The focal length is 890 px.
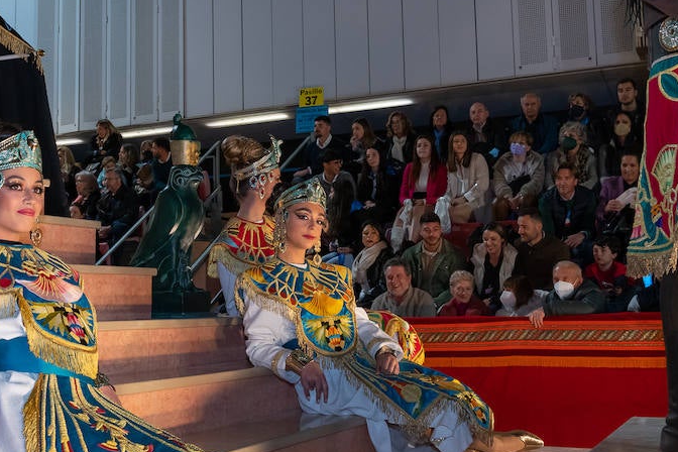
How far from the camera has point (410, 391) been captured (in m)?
3.31

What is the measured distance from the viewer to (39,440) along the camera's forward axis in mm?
1937

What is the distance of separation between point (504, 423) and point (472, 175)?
3163mm

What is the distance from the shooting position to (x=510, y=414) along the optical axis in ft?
14.5

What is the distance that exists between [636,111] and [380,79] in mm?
2785

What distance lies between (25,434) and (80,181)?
629cm

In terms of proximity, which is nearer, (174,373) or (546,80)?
(174,373)

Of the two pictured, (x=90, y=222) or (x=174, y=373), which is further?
(x=90, y=222)

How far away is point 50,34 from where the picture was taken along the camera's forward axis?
11100mm

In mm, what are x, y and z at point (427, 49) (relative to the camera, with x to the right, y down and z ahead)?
(856, -1735, 8771)

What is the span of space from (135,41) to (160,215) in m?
6.96

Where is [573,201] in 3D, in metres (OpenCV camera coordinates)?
(1.57, -0.17, 6.17)

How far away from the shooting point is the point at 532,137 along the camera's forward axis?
7.21 metres

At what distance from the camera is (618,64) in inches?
315

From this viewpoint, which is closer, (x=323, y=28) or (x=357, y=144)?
(x=357, y=144)

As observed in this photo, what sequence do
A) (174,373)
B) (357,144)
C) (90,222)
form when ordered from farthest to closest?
(357,144), (90,222), (174,373)

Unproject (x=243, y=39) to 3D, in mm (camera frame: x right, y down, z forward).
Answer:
(-1068, -2081, 9761)

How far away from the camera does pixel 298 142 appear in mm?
9740

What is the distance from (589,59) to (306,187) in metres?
5.31

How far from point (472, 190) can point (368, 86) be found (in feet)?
7.47

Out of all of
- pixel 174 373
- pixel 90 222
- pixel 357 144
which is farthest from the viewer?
pixel 357 144

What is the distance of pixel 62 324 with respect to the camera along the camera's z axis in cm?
215

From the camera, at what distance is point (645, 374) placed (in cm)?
410
